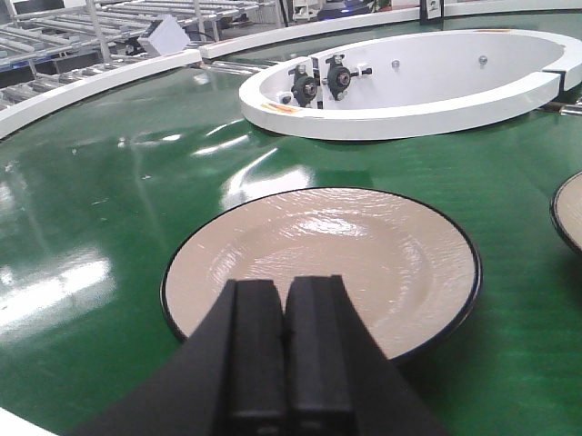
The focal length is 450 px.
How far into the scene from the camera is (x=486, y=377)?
0.881ft

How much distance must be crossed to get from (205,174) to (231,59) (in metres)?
0.907

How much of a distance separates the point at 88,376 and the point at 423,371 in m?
0.225

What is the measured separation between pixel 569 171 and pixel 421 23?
1.130m

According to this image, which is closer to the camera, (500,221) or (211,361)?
(211,361)

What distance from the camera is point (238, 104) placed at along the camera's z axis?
0.918 meters

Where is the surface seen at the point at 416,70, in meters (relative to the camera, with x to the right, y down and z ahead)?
(0.334, -0.317, 1.107)

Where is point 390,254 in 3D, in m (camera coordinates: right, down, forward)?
(0.085, 0.043, 0.345)

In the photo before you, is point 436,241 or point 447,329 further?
point 436,241

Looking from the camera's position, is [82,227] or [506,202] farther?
[82,227]

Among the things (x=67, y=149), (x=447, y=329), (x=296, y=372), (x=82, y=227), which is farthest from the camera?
(x=67, y=149)

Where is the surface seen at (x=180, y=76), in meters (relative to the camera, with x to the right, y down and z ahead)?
(-0.284, -0.348, 1.275)

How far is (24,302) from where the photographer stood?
0.405 metres

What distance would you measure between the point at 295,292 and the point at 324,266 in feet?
0.812

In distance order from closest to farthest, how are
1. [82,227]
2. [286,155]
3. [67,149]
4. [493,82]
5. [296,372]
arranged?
[296,372] < [82,227] < [286,155] < [67,149] < [493,82]

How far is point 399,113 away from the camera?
1.953 feet

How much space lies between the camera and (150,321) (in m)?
0.357

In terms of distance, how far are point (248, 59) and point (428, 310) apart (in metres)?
1.223

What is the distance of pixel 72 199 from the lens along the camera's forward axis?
0.604 m

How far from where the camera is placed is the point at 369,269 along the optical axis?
33.8 centimetres

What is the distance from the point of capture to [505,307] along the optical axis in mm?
315

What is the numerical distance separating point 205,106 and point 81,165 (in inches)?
12.19

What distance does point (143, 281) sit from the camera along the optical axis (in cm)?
40.7
